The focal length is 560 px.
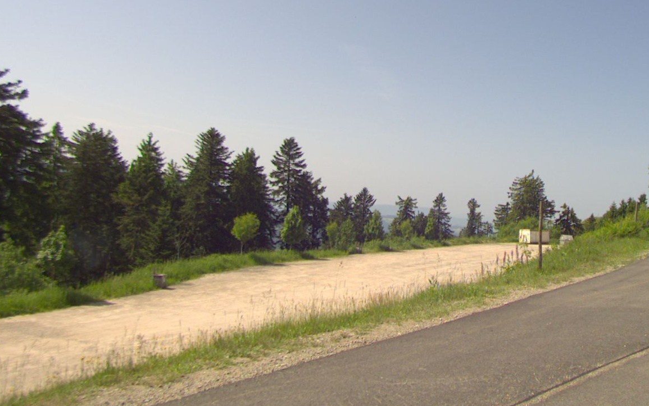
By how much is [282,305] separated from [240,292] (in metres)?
6.00

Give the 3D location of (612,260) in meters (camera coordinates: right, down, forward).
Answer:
(7.49, 1.43, 13.67)

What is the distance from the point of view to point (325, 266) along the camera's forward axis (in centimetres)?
5640

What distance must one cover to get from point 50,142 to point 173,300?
46.4 meters

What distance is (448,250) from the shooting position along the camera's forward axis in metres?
77.9

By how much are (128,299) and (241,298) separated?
270 inches

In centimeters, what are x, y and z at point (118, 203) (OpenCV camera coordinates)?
(-2434, 1, 7129)

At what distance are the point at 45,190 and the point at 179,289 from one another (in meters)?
43.5

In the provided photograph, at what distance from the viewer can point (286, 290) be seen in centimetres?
4151

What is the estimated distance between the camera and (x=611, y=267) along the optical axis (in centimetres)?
1245

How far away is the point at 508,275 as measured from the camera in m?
11.6

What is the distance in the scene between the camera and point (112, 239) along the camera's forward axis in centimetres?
8418

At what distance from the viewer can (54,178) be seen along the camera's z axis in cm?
7692

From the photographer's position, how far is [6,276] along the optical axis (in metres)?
37.0

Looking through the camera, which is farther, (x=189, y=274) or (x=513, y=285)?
(x=189, y=274)

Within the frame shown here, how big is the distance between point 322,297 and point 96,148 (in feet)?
165

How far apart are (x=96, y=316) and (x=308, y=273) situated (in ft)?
72.3

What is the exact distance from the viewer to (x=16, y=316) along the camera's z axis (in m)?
31.7

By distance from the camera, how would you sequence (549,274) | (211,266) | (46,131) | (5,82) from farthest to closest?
(46,131) → (5,82) → (211,266) → (549,274)

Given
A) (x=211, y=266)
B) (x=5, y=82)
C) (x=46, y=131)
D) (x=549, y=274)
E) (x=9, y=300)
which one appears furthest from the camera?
(x=46, y=131)

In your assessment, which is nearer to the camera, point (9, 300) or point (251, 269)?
point (9, 300)

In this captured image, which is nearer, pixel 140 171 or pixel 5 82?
pixel 5 82

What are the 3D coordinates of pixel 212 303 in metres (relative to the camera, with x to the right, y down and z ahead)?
(-6.83, 6.00, 36.19)
